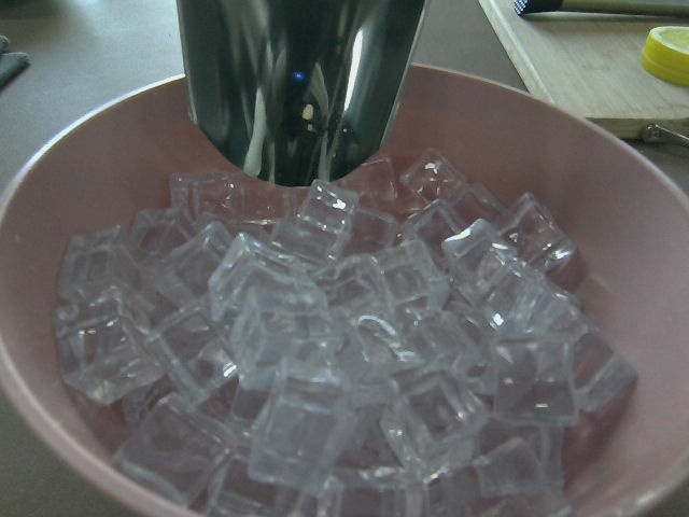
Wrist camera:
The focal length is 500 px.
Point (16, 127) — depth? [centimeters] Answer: 33.7 cm from the camera.
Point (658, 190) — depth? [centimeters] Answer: 18.4 cm from the camera.
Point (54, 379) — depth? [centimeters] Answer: 13.6 cm from the camera.
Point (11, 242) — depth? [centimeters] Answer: 14.9 cm from the camera.
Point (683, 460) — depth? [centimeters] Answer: 11.9 cm from the camera.
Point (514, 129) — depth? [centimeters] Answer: 22.7 cm from the camera.
